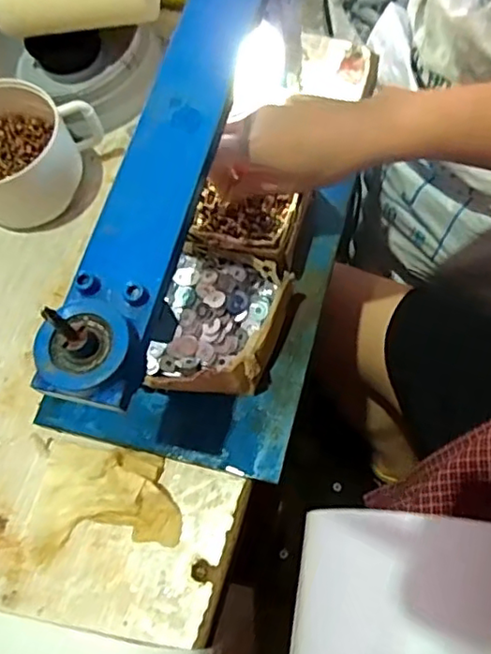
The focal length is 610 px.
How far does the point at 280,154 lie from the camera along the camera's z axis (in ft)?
1.409

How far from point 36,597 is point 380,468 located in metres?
0.669

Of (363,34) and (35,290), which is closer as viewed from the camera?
(35,290)

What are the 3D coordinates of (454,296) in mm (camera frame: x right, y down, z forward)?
(284, -41, 798)

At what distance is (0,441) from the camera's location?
0.515 metres

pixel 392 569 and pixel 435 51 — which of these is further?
pixel 435 51

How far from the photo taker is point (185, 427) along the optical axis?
0.481m

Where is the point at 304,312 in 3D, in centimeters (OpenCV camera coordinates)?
(5.0, -1.2, 50.5)

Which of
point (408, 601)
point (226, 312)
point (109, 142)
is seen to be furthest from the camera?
point (109, 142)

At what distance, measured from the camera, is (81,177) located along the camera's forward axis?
58.4 centimetres

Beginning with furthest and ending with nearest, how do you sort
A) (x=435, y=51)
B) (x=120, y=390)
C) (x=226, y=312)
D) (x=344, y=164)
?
(x=435, y=51)
(x=226, y=312)
(x=344, y=164)
(x=120, y=390)

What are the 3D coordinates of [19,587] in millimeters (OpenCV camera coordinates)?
(-167, 195, 469)

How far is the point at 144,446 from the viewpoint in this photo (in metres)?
0.481

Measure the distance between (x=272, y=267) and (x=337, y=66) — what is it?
0.272 meters

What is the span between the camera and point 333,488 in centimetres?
117.4

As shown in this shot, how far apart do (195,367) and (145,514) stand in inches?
4.64

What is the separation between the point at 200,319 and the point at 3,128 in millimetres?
269

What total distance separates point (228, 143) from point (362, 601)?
0.321m

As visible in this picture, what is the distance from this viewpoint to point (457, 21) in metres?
0.490

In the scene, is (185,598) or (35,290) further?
(35,290)

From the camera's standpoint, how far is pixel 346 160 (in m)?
0.428

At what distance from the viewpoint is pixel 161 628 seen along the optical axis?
444mm

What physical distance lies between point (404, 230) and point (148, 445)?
1.463 feet
